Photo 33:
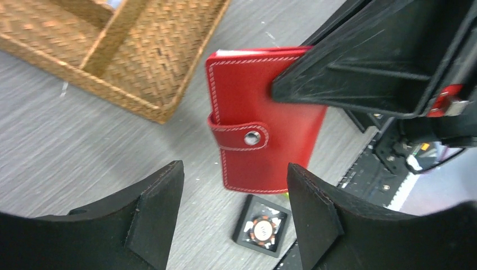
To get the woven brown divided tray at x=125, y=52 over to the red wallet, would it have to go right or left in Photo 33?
right
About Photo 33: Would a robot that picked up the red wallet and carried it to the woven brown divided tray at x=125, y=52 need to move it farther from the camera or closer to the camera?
farther
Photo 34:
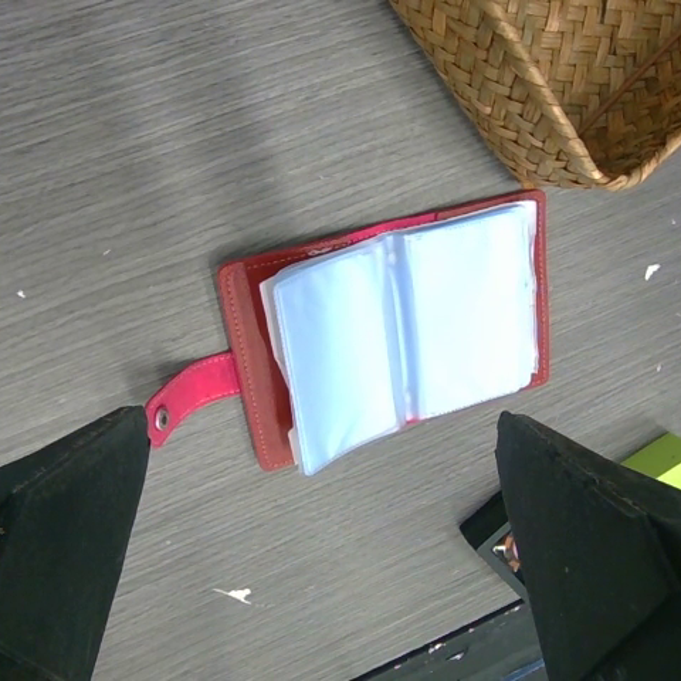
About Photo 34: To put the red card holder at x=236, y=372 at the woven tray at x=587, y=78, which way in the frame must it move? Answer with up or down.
up
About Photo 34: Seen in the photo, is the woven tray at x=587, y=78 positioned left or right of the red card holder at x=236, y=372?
right
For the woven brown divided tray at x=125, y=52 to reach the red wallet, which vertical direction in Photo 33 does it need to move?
down
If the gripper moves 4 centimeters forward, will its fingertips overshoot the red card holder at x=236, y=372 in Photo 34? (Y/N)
N
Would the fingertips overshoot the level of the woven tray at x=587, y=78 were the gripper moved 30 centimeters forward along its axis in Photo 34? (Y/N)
Y
